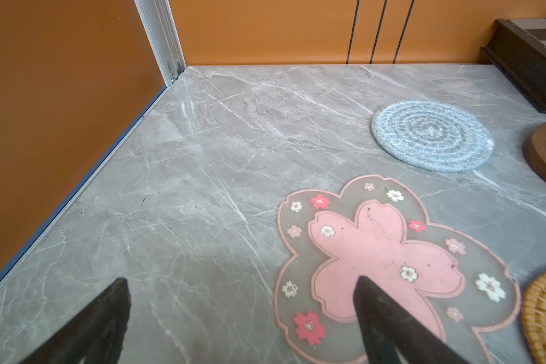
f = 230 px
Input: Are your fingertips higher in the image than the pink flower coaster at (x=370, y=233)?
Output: no
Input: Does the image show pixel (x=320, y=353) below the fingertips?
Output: yes
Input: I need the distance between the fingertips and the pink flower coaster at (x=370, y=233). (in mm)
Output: 133 mm
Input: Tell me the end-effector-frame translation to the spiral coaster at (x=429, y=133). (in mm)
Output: 197 mm to the right, 3 mm up and 160 mm forward
